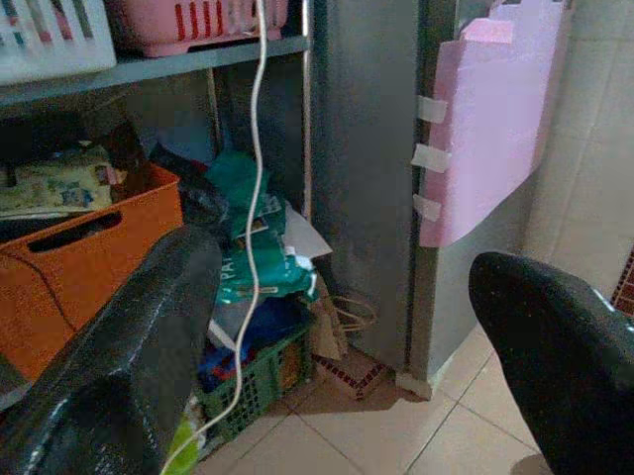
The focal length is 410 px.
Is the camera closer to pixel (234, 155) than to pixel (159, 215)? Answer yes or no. no
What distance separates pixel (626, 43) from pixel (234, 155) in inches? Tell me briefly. The distance from pixel (626, 43) to pixel (234, 155) is 37.7 inches.
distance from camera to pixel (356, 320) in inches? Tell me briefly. From where the picture was taken, pixel (356, 320) is about 38.5 inches away.
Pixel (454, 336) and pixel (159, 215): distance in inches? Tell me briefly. Straight-line distance, pixel (454, 336) to pixel (159, 215): 29.0 inches.
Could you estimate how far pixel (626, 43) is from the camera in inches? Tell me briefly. Pixel (626, 43) is at a depth of 37.0 inches.
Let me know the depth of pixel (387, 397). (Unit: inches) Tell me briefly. The estimated depth of pixel (387, 397) from the camera is 38.5 inches.
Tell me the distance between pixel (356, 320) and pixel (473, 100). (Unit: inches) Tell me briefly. A straight line from pixel (356, 320) to pixel (473, 100) would be 22.1 inches long.
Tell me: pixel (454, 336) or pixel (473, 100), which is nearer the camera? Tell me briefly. Depth-wise, of pixel (454, 336) and pixel (473, 100), the nearer is pixel (473, 100).
